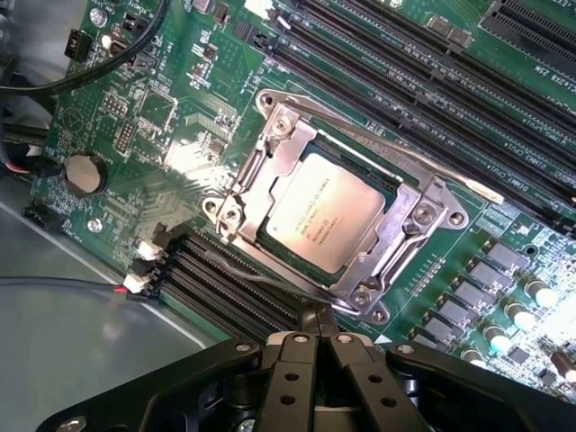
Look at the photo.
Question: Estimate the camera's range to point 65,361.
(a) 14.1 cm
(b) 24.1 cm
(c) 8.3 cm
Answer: (a) 14.1 cm

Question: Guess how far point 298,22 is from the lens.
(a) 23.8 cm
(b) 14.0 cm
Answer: (b) 14.0 cm

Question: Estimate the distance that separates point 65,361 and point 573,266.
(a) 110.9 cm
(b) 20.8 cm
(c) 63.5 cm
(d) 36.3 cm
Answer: (b) 20.8 cm

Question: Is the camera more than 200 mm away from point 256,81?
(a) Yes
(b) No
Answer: (b) No

